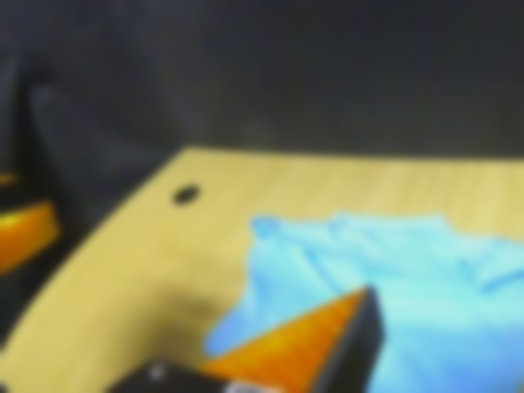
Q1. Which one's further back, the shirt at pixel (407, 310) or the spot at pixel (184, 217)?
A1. spot at pixel (184, 217)

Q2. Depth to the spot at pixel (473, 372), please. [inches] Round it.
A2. 11

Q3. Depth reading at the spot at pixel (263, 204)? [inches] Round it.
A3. 23

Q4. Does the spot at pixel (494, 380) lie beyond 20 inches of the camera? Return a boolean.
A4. false

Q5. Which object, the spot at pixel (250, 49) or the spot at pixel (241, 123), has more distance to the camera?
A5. spot at pixel (241, 123)

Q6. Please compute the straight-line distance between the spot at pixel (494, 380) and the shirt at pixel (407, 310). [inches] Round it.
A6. 4

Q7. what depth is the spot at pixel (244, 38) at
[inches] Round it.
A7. 20

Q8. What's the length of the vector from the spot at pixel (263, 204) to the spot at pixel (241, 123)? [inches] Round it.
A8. 6

